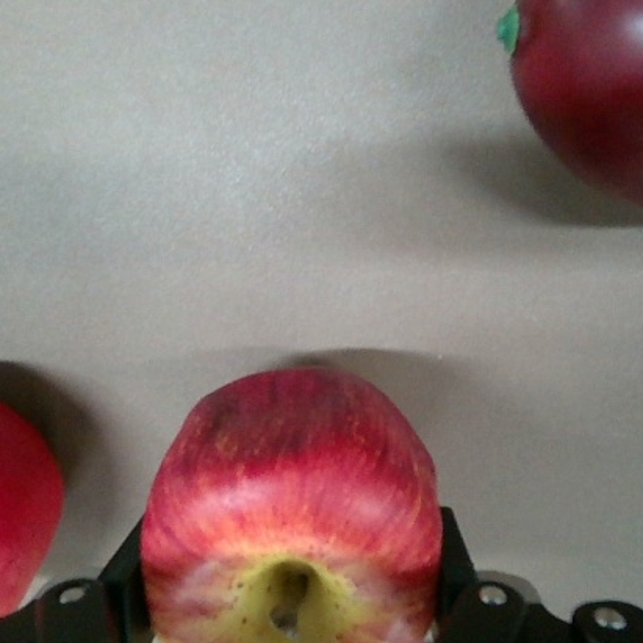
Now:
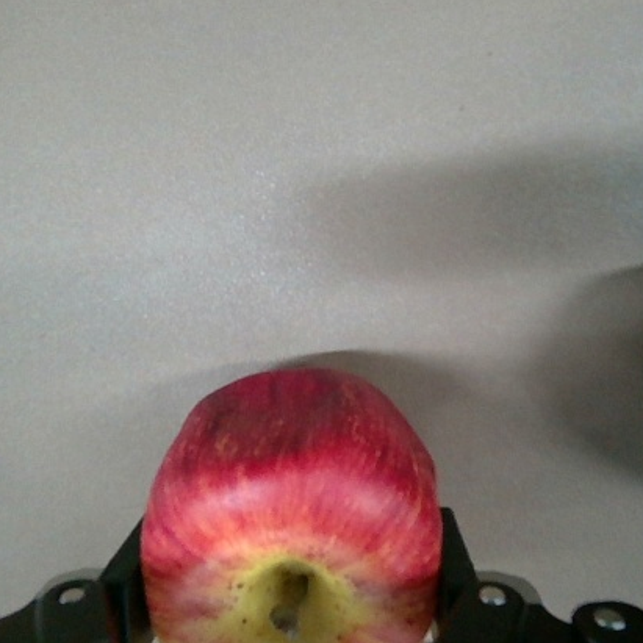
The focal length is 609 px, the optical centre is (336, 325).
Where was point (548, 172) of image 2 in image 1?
out of view
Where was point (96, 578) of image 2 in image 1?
on the gripper
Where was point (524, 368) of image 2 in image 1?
[396, 63]
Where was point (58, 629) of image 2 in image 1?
on the gripper
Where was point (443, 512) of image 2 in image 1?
on the gripper
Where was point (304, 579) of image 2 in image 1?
moved
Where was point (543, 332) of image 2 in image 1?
[419, 22]
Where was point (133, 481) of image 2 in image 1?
out of view
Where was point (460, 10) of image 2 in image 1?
out of view
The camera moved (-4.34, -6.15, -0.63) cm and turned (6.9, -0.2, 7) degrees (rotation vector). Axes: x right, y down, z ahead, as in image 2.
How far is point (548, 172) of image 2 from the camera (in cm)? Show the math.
Same point in image 1: out of view, so can't triangulate
Depth by eye ≈ 16.0 cm
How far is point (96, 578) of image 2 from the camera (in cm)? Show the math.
Same point in image 1: it moves with the camera, so can't triangulate
Depth by eye ≈ 12.2 cm
